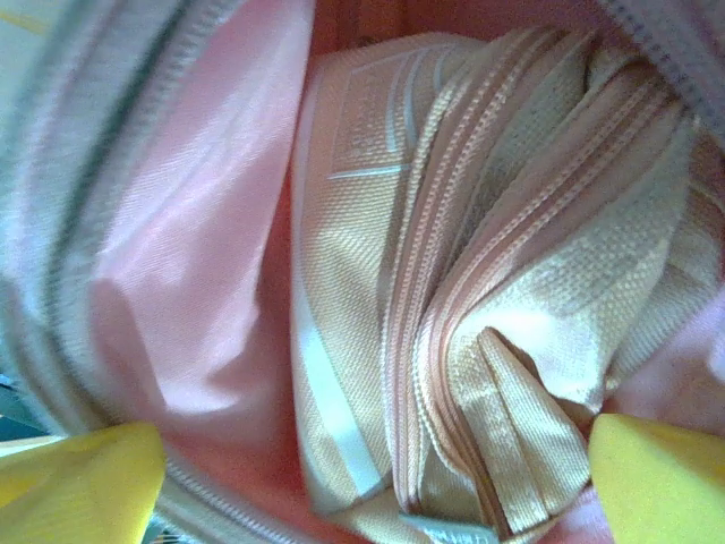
Which one is closer up, pixel <705, 492> or pixel <320, 240>? -> Pixel <705, 492>, by the look of it.
What's the range from the camera to pixel <52, 407>? -> Looks like 8.9 cm.
How far into the scene is pixel <59, 367>, counting from the camera? -> It's 8.7 cm away.
Please tell me whether pixel <499, 240> or pixel <386, 524> is farther from the camera. -> Pixel <386, 524>, it's more distant.
If I drew a straight line from pixel <59, 367> to pixel <499, 240>, how long would it be? -> They're about 8.9 cm apart.
Does the gap between the lens and pixel <438, 137> exceed 6 cm? -> Yep.
